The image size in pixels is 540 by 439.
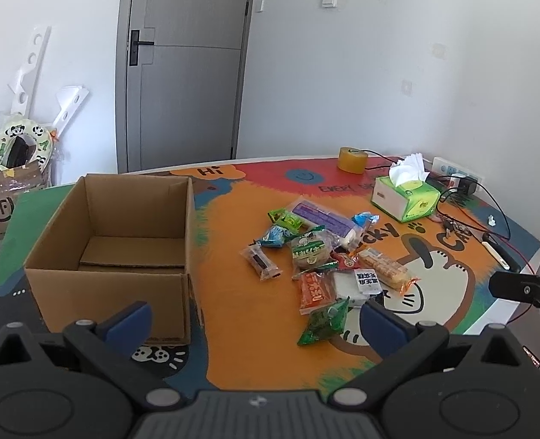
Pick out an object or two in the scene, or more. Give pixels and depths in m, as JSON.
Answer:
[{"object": "green packet", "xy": [325, 320], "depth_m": 0.307}, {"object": "grey door", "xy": [183, 53], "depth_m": 1.757}]

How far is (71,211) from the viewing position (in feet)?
1.076

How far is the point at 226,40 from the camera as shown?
1852 millimetres

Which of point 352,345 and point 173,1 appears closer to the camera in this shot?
point 352,345

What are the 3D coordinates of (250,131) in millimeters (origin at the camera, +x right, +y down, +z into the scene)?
(-126, -581, 2063)

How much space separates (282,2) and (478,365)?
1937 millimetres

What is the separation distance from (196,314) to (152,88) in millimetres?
1822

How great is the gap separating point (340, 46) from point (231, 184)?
1.004 m

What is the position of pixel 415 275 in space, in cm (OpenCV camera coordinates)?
(22.5, 8.5, 44.9)

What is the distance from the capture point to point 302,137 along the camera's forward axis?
1.602 metres

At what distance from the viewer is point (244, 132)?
7.036ft

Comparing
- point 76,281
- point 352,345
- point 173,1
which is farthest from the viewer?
point 173,1

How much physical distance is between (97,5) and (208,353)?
193.2 centimetres

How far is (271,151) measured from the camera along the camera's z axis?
1.891 meters

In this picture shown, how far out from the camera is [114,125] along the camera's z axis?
5.690 feet

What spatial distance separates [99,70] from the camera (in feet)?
4.997

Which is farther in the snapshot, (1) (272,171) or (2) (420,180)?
(1) (272,171)

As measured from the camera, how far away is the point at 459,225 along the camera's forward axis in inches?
24.80
